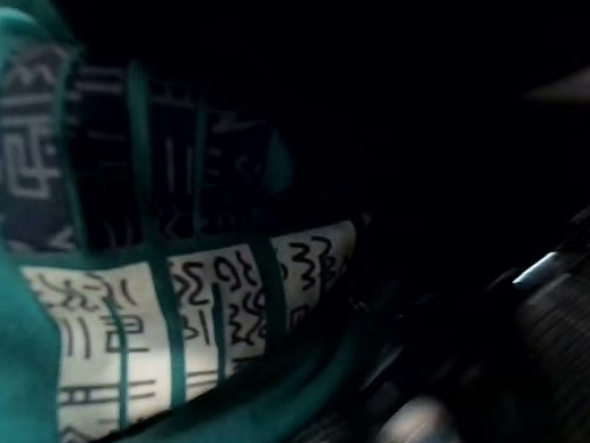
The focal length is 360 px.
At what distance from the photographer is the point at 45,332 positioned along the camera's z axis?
64 millimetres

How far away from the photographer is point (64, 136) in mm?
59

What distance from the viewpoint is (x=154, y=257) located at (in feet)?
0.225

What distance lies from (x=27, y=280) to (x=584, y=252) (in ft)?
0.313

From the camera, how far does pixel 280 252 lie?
6.5 centimetres

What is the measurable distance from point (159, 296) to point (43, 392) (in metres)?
0.026

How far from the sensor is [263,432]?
0.058 meters

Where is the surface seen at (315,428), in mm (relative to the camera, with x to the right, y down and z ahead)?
(4, 36, 58)

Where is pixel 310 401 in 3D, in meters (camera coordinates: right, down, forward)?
(0.003, 0.031, 0.059)

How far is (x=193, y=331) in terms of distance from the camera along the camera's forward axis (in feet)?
0.227

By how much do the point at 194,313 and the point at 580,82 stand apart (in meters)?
0.082

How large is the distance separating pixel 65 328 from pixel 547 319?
0.082 meters

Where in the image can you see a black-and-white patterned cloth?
(196,297)

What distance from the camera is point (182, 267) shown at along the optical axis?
0.225 ft

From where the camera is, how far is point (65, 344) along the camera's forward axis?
0.063m
